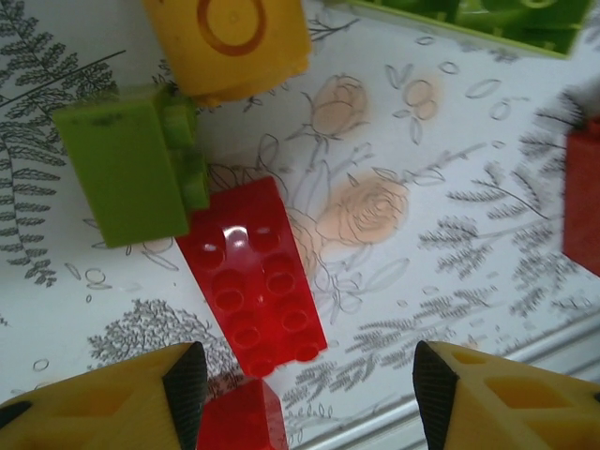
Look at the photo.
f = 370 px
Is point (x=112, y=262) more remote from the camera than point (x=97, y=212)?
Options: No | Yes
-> Yes
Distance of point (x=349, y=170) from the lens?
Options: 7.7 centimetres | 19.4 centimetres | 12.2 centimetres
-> 12.2 centimetres
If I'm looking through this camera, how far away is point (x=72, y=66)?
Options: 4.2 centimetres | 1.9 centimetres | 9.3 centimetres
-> 9.3 centimetres
